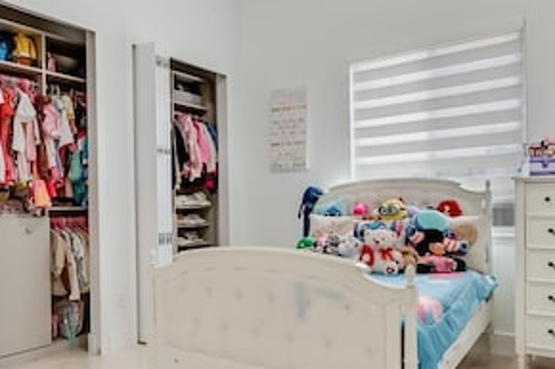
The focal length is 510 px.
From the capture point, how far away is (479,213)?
133 inches

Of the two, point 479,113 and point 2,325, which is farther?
point 479,113

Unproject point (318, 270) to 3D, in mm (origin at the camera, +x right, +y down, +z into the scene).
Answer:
(146, 337, 1991)

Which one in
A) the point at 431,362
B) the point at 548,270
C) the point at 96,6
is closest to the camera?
the point at 431,362

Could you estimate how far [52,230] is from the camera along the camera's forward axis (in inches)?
131

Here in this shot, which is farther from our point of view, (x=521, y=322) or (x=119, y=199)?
(x=119, y=199)

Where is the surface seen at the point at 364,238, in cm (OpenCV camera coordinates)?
(48, 31, 299)

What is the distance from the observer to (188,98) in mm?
4269

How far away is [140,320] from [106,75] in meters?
1.75

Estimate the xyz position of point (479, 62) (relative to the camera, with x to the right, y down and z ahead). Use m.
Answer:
(1.31, -0.81, 3.62)

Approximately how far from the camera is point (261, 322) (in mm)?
2118

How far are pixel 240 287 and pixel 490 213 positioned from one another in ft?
6.37

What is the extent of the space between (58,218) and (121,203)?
1.50 ft

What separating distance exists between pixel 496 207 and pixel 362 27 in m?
1.65

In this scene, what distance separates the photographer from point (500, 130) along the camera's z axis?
11.6ft

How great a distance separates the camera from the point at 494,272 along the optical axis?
348 centimetres

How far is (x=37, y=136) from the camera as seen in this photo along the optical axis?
3.09 meters

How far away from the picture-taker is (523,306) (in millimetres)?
2897

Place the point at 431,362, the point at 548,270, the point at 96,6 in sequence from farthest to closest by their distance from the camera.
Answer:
the point at 96,6 → the point at 548,270 → the point at 431,362

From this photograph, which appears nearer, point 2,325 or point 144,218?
point 2,325

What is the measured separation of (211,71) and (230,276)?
2574mm

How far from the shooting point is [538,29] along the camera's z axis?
11.3 ft

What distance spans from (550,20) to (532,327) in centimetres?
189
